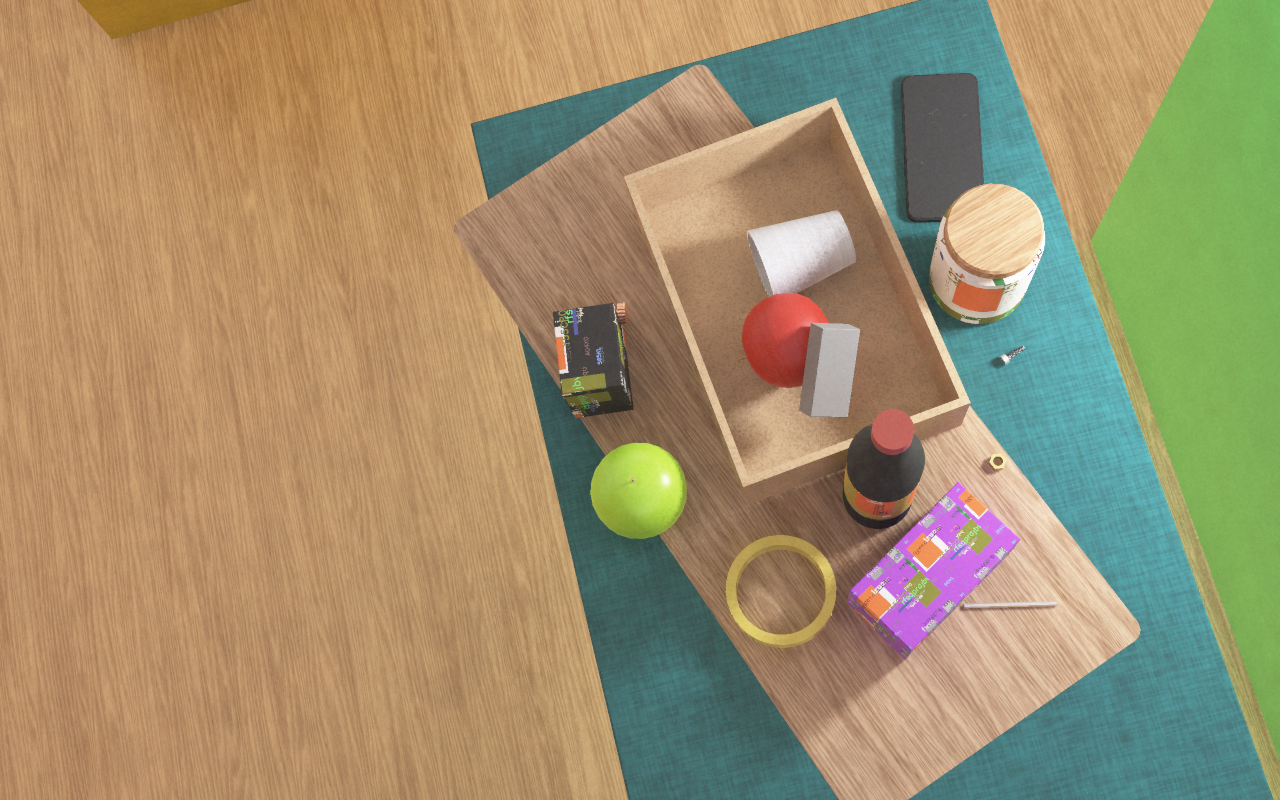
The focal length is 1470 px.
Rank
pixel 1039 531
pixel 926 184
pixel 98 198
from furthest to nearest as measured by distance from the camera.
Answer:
1. pixel 98 198
2. pixel 926 184
3. pixel 1039 531

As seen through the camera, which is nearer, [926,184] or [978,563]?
[978,563]

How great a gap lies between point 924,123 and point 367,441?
1194 mm

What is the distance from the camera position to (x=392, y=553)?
7.293 feet

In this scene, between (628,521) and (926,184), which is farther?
(926,184)

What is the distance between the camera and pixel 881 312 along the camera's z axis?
1.313 meters

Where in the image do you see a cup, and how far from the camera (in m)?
(801, 251), 1.269 m

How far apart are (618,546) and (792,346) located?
0.234 meters

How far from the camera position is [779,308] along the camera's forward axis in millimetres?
1237

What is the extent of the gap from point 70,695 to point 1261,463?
171.6 centimetres

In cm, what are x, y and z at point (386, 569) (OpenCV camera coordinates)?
(-38.4, 25.6, 221.7)

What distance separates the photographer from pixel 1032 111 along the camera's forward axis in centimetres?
230.4

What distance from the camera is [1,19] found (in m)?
2.554

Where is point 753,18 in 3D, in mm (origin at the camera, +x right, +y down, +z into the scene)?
(186, -625, 2399)

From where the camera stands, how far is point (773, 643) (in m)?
1.224

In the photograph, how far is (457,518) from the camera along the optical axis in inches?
87.66

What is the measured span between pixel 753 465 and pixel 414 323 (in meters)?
1.142

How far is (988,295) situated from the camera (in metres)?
1.226
